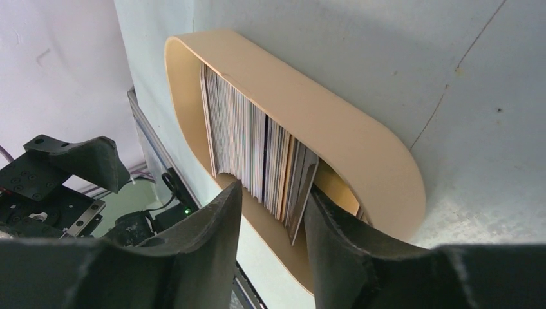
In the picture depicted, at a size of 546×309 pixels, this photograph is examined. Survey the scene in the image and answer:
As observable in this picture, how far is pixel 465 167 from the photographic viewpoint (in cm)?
10.5

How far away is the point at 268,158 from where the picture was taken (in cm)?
16.0

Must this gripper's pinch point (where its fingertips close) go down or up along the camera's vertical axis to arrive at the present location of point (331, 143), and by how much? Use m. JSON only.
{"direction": "up", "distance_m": 0.021}

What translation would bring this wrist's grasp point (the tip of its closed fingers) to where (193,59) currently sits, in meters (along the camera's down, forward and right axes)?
(-0.088, 0.057, -0.060)

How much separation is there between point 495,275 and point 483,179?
0.290ft

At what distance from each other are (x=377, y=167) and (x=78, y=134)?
2.307 ft

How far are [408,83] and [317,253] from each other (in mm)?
75

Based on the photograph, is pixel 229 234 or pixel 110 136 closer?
pixel 229 234

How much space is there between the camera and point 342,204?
0.14 m

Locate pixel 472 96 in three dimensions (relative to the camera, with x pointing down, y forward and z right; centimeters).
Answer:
(-2.0, 9.4, 6.7)

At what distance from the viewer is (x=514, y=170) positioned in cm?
9.2

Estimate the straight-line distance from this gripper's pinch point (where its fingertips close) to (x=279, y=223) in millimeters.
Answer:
47

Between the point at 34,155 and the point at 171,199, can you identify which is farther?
the point at 171,199

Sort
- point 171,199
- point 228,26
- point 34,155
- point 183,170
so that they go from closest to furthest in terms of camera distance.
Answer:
point 228,26 < point 34,155 < point 183,170 < point 171,199

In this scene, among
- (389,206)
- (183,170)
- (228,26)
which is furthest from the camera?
(183,170)

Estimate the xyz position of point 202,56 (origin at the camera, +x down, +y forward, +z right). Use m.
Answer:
(-0.053, 0.149, -0.039)

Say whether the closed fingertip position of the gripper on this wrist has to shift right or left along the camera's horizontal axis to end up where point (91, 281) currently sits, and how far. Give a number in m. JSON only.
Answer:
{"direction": "left", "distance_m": 0.019}

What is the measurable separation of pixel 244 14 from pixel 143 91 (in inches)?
14.87

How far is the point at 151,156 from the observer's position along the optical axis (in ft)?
2.25

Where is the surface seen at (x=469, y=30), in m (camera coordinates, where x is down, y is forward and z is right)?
(-0.039, 0.087, 0.061)

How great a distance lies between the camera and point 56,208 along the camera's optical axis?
0.893 feet

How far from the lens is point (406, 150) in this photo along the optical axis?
11.8cm

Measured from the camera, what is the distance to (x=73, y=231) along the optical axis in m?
0.26

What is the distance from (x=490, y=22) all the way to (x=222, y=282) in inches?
4.48

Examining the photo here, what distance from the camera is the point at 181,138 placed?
0.41 meters

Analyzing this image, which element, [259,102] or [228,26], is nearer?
[259,102]

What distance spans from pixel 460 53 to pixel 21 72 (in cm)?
61.6
